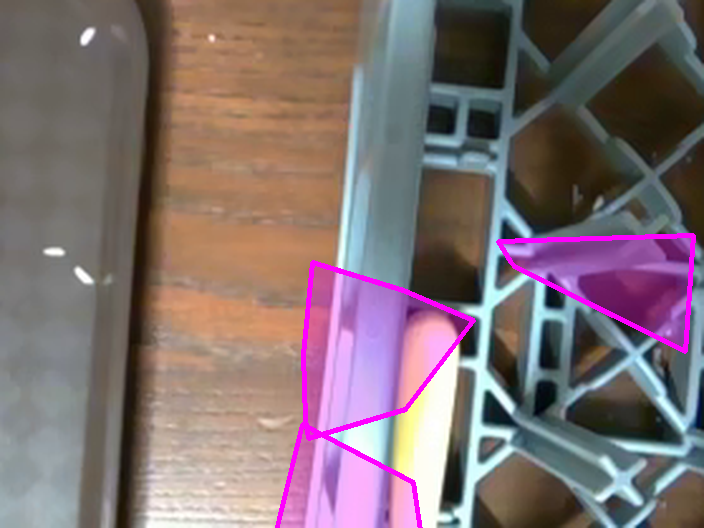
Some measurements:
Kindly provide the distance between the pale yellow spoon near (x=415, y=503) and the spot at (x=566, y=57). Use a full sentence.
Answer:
The Euclidean distance from the pale yellow spoon near (x=415, y=503) to the spot at (x=566, y=57) measures 5 inches.
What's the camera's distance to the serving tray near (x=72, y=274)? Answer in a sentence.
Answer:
The distance from the camera to the serving tray near (x=72, y=274) comes out to 10 inches.
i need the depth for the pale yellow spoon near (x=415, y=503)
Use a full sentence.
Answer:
The pale yellow spoon near (x=415, y=503) is at a depth of 9 inches.
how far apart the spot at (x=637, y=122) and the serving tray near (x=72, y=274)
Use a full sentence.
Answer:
Taking depth into account, the spot at (x=637, y=122) and the serving tray near (x=72, y=274) are 7 inches apart.
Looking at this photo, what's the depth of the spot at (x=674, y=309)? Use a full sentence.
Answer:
The camera is separated from the spot at (x=674, y=309) by 10 inches.
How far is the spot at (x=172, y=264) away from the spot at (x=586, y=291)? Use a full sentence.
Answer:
In the real scene, the spot at (x=172, y=264) and the spot at (x=586, y=291) are separated by 5 inches, point to point.
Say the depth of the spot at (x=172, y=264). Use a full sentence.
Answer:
The spot at (x=172, y=264) appears at a camera distance of 10 inches.
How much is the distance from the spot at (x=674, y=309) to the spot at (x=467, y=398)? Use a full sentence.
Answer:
The spot at (x=467, y=398) lies at a distance from the spot at (x=674, y=309) of about 3 inches.
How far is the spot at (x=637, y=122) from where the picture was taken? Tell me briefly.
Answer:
The depth of the spot at (x=637, y=122) is 10 inches.
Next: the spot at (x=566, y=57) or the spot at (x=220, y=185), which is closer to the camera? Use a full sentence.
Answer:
For the spot at (x=566, y=57) versus the spot at (x=220, y=185), closer to the camera is the spot at (x=566, y=57).
